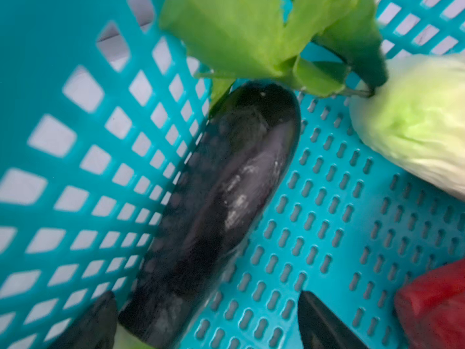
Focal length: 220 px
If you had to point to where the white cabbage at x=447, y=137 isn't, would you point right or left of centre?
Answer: Left
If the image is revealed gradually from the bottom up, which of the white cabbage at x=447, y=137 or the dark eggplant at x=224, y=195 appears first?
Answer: The dark eggplant
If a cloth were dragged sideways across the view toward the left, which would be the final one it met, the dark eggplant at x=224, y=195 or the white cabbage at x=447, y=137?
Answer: The dark eggplant
